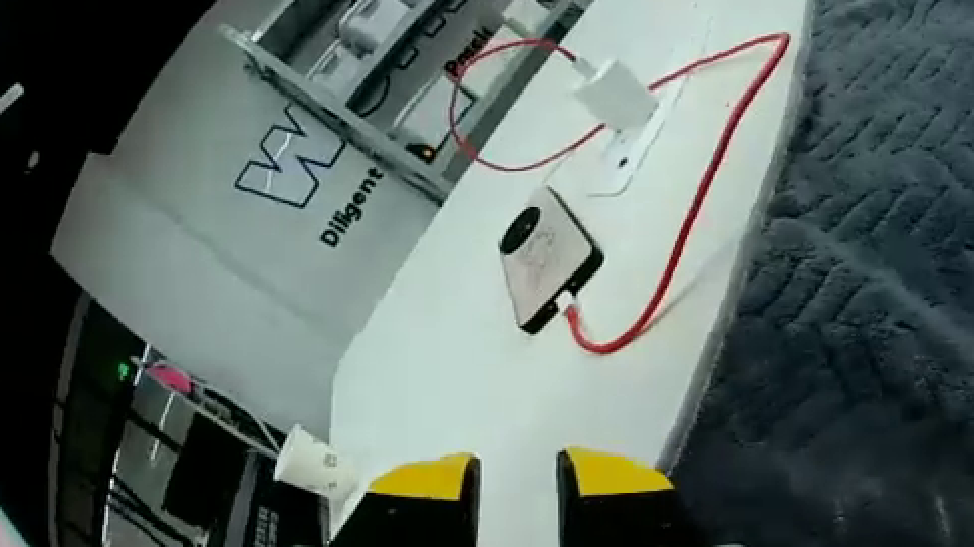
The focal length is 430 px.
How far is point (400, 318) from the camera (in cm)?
63.3
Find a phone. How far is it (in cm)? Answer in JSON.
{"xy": [549, 264], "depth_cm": 31.7}
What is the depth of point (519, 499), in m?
0.208
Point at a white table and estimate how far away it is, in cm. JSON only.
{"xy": [464, 369], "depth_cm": 35.5}
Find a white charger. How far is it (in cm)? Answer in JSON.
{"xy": [615, 97], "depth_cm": 33.2}
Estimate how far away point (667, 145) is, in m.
0.290
